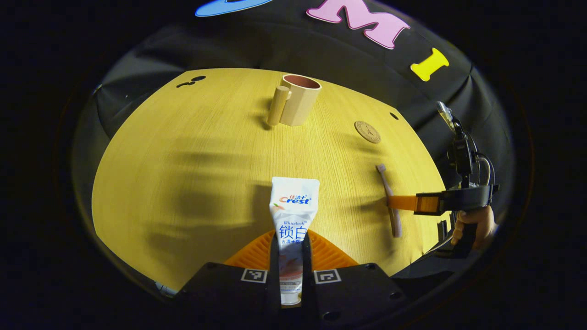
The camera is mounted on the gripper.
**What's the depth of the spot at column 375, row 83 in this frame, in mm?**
It's 471 mm away.

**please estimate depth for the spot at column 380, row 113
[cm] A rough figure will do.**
I'd estimate 50 cm.

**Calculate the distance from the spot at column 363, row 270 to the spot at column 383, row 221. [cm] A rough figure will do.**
Roughly 20 cm in a straight line.

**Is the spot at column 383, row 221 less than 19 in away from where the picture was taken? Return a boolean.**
True

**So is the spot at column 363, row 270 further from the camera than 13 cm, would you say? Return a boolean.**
False

